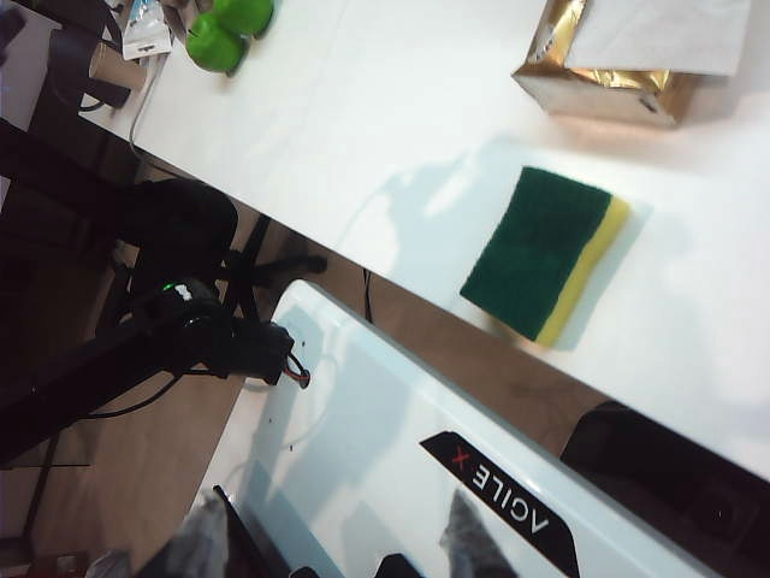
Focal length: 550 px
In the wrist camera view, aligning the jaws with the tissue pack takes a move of 146 mm to the right and 12 mm up.
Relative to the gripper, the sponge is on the right.
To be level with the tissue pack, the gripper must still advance 257 mm.
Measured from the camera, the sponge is 347 mm away.
